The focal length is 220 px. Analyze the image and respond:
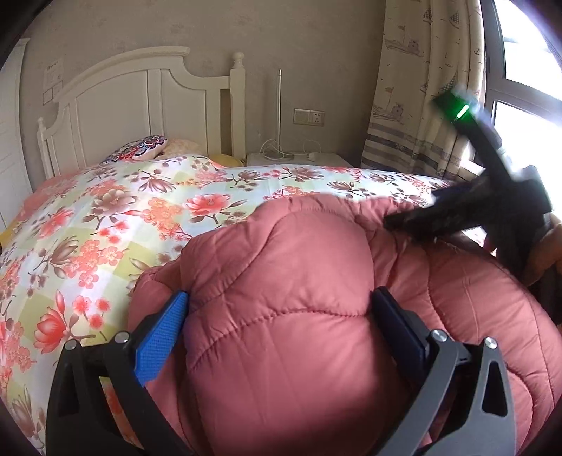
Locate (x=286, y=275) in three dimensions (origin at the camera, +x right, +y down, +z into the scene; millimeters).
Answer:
(3, 23, 112)

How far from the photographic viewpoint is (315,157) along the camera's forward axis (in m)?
1.046

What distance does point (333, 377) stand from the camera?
3.10 inches

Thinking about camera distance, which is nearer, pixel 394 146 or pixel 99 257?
pixel 99 257

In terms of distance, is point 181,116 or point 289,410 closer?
point 289,410

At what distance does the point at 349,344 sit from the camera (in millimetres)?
91

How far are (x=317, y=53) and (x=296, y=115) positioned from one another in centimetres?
37.6

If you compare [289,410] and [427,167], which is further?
[427,167]

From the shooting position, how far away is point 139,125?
856mm

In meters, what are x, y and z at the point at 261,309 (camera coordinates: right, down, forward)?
(-0.009, 0.037, 0.100)

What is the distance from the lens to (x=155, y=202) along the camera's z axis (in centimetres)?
28.7

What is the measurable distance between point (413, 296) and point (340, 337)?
6.4 cm

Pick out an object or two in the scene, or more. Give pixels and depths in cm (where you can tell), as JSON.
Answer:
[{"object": "white nightstand", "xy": [299, 160]}, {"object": "floral bed cover", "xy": [105, 225], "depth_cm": 21.2}, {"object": "puffy pink quilted jacket", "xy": [281, 281], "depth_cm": 11.0}, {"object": "white headboard", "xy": [141, 102], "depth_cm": 79.1}, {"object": "curtain", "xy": [422, 88], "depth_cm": 60.0}]

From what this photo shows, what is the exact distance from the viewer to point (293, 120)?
1020 millimetres

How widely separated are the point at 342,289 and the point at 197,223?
0.777 feet

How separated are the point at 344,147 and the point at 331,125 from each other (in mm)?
156

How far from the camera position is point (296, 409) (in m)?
0.069

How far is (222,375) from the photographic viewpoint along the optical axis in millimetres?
81
